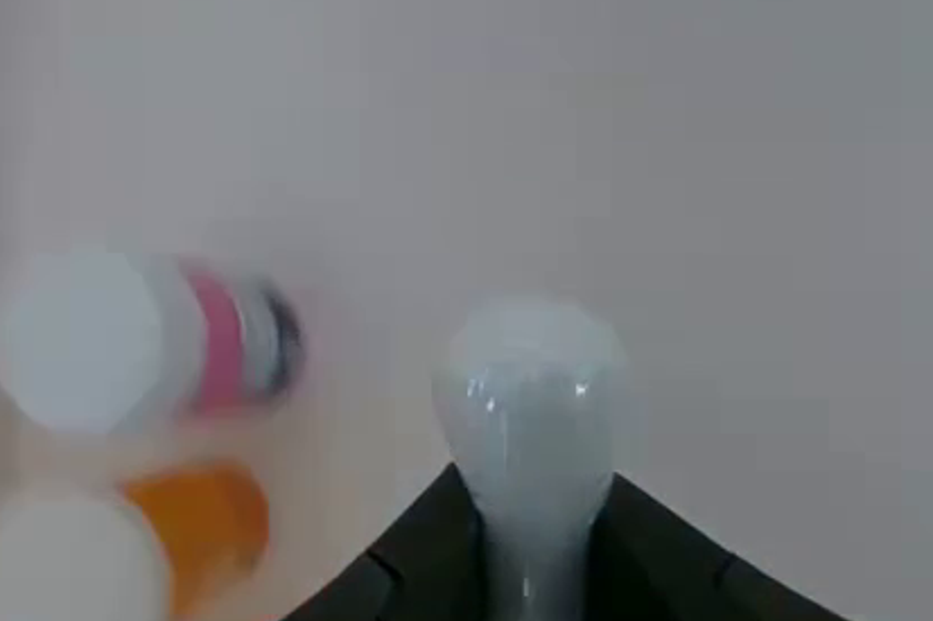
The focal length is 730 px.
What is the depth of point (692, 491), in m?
0.20
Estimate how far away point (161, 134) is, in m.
0.23
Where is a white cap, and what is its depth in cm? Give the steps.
Position in the image: (98, 333)
Edge pixels: (88, 431), (106, 251)
Size in pixels = √((106 − 88)² + (431 − 251)²) = 181 px
Real size ≈ 3.6 cm
Distance from the camera = focal length × real size ÷ size in pixels = 730 × 3.6 ÷ 181 = 14.5 cm
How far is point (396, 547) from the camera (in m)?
0.08
